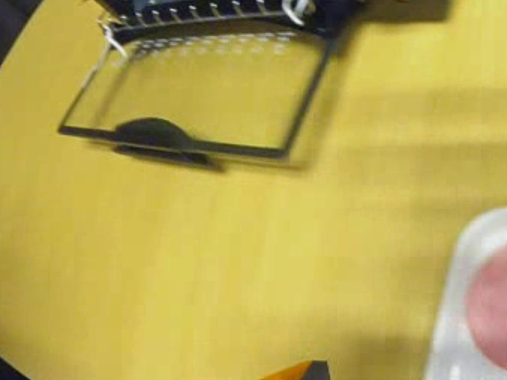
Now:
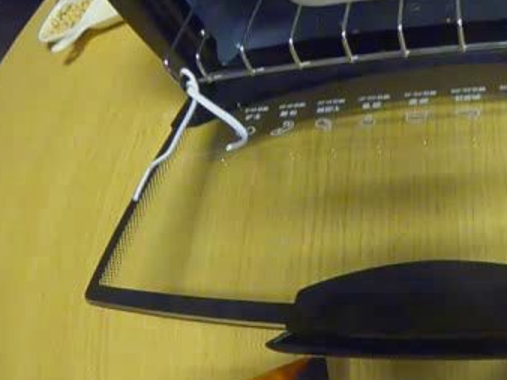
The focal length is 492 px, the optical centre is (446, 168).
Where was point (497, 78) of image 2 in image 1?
[253, 30]
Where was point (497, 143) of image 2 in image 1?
[238, 66]
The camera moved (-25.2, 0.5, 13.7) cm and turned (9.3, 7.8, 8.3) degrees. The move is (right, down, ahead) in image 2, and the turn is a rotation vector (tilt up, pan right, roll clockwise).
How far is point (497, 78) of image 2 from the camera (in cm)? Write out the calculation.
Match in image 1: (253, 30)
Lens distortion: too large to triangulate
Estimated depth ≈ 23.6 cm
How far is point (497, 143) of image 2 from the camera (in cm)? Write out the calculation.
Match in image 1: (238, 66)
Lens distortion: too large to triangulate
Estimated depth ≈ 21.9 cm
